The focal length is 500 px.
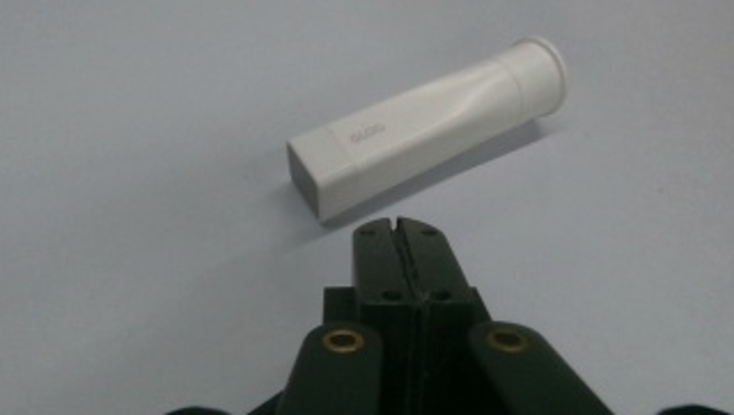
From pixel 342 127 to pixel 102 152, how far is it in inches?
3.12

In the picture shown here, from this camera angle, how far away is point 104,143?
0.158 meters

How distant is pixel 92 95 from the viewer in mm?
169

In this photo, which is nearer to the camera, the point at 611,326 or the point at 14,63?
the point at 611,326

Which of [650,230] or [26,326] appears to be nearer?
[26,326]

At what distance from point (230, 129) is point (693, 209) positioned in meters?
0.152

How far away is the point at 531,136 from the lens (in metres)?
0.175

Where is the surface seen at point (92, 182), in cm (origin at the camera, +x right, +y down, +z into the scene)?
(-8.5, -0.8, 14.9)

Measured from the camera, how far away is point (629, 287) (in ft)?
0.475

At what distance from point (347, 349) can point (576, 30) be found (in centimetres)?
19.1

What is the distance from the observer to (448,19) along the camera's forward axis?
20.8cm

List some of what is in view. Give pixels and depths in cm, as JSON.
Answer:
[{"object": "tube", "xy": [425, 124], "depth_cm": 14.7}]

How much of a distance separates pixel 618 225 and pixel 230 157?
0.123 m

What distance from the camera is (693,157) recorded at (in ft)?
0.578

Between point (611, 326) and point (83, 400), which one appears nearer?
point (83, 400)

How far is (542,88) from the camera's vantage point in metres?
0.159

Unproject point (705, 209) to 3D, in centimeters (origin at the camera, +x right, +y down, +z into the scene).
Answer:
(10.8, 0.1, 16.3)

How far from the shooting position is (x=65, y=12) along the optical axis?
19.2 centimetres
